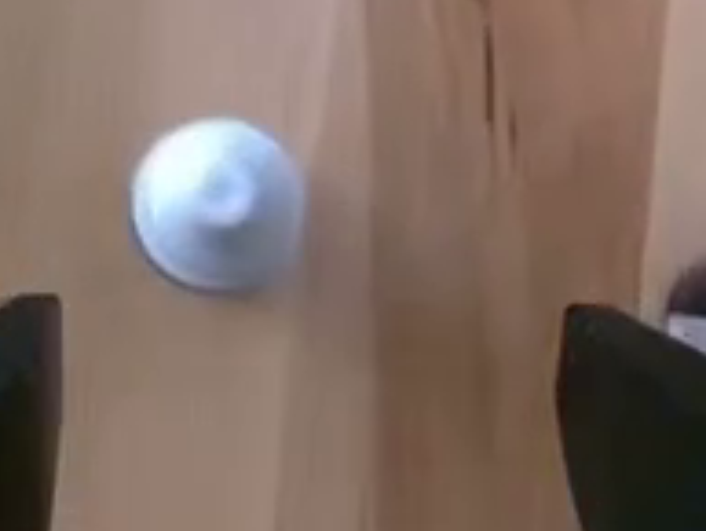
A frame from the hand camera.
Question: How far away does pixel (689, 379) sit from the point where this was shot, in mm?
Answer: 90 millimetres.

Question: Can you tell me which is farther away, pixel (488, 415) or pixel (27, 448)?
Answer: Pixel (488, 415).

Question: How far is pixel (228, 31) from me, looking through this camera, in mm?
Answer: 151 millimetres.

Question: What is the depth value of pixel (23, 67), in mm?
Answer: 147 millimetres.

Question: How far does pixel (528, 375) lie from the point of view of this shot, in mm?
Answer: 157 millimetres.

Question: How far does pixel (459, 130) lie from the point of view of this shot, in mm?
Answer: 156 millimetres.

